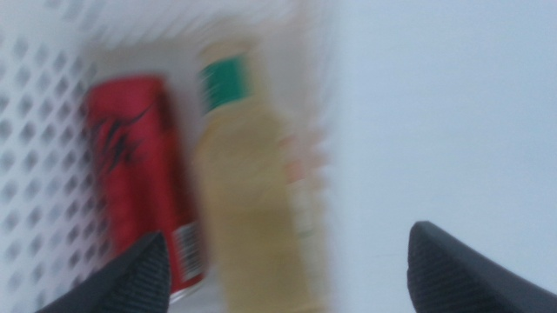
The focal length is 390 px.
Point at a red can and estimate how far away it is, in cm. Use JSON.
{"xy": [144, 182], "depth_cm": 23.6}
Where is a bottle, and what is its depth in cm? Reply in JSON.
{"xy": [265, 257], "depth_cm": 22.9}
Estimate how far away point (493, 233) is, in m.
0.284
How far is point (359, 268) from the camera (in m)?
0.294
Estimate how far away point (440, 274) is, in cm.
9.8
